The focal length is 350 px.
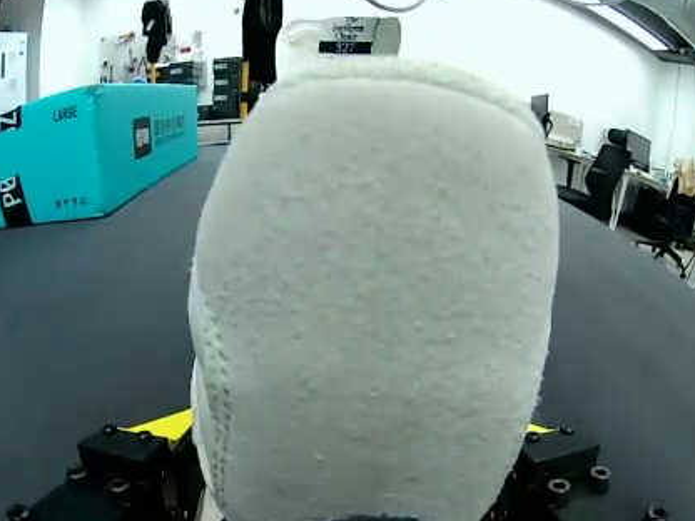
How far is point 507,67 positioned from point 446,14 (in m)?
0.776

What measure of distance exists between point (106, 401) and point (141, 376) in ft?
0.074

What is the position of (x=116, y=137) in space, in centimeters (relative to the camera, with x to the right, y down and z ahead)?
(-27.5, -15.2, 33.9)

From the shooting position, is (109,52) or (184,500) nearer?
(184,500)

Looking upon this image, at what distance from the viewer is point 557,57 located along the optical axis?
275.5cm

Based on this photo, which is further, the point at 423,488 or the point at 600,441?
the point at 600,441

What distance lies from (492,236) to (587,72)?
433.2 cm

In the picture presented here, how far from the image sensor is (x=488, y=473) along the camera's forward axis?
1.96 inches

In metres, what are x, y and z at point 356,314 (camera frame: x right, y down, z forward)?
(0.001, 0.007, 0.047)

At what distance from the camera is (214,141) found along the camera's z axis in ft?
9.725

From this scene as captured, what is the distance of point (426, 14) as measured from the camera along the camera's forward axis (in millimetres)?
2587

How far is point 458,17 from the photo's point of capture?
2.606m

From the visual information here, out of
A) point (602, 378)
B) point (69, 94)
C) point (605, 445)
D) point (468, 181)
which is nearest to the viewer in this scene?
point (468, 181)

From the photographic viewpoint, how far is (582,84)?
2.866m

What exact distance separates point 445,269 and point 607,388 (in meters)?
0.178

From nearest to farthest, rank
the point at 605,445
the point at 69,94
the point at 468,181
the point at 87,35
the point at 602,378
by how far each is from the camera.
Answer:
the point at 468,181 → the point at 605,445 → the point at 602,378 → the point at 69,94 → the point at 87,35

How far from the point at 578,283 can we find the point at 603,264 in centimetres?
8.6

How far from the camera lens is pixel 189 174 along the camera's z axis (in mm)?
529

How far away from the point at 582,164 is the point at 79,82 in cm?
517.8

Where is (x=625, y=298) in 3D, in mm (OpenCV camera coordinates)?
(248, 29, 241)

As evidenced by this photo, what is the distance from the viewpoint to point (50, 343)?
5.81 inches

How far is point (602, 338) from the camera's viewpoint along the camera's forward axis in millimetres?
189
